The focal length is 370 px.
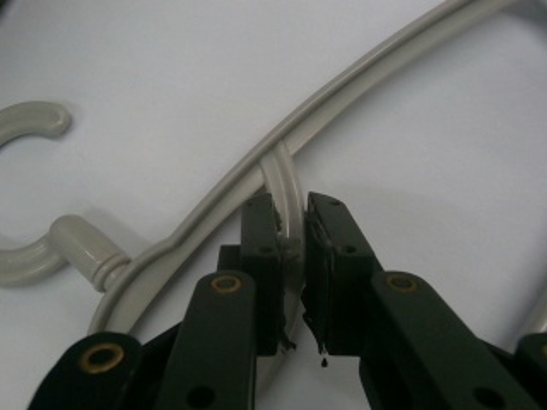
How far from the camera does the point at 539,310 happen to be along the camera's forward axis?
0.313ft

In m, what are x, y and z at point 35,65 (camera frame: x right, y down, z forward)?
(-0.091, -0.053, 0.137)

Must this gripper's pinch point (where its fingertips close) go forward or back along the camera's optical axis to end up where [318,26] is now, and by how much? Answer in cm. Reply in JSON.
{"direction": "forward", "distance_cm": 1.9}

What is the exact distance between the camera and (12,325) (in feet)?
0.387

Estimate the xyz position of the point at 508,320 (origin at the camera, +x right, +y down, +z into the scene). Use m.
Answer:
(0.067, 0.033, 0.108)

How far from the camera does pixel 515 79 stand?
4.81 inches

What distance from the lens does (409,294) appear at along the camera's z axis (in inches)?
2.62

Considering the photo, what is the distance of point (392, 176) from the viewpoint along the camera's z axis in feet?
0.389

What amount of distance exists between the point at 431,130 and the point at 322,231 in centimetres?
6.2

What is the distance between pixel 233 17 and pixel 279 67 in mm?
27

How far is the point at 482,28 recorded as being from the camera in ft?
0.415

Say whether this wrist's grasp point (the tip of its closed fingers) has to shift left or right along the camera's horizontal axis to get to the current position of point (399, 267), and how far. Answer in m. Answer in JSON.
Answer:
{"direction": "right", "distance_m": 0.033}

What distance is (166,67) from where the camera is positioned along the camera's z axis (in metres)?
0.133

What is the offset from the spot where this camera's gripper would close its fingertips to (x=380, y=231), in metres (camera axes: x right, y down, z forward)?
(0.028, 0.002, 0.003)

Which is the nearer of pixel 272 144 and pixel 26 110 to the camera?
pixel 272 144

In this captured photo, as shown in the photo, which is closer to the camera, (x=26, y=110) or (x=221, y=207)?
(x=221, y=207)

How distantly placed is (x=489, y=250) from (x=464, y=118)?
42mm

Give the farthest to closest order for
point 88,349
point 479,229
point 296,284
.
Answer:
point 479,229 → point 296,284 → point 88,349

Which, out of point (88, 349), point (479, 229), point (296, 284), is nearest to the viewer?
point (88, 349)

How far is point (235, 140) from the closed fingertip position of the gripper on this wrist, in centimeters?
3.5

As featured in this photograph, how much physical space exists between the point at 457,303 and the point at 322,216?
0.055 m

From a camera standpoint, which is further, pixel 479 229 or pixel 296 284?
pixel 479 229

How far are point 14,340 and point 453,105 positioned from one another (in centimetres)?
16.2

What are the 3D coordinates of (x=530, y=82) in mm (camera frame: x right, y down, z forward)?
(82, -39, 122)

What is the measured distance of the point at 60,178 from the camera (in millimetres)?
127

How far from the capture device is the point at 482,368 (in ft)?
0.169

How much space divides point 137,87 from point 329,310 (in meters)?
0.104
